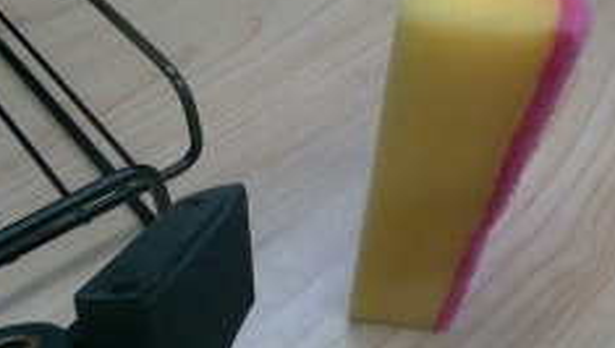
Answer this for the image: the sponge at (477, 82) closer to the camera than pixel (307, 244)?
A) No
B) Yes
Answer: B
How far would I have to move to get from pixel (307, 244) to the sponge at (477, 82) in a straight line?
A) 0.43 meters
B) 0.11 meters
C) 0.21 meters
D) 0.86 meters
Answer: B
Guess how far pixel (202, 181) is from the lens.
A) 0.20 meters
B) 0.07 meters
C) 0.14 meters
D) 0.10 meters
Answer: A
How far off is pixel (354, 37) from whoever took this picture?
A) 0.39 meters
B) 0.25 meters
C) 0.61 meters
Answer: B
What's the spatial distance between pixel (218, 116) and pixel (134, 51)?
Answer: 0.05 meters
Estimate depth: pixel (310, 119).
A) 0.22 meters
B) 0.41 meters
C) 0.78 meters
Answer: A
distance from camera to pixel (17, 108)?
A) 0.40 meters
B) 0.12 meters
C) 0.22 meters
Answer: C
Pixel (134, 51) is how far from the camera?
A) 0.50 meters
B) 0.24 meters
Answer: B
